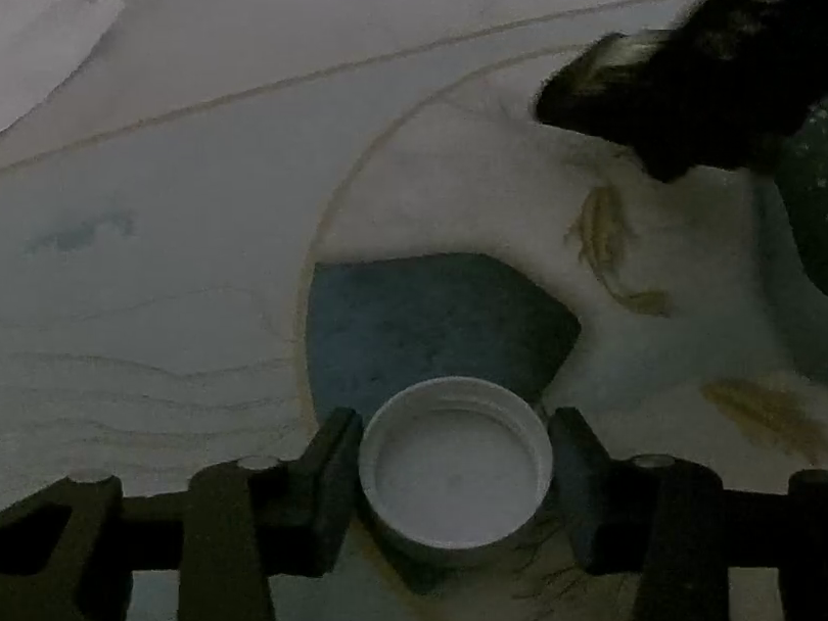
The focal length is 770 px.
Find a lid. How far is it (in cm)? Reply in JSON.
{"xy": [455, 469], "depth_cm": 14.7}
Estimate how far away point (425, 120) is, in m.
0.248
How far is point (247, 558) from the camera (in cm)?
7.8
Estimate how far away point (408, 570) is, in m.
0.150
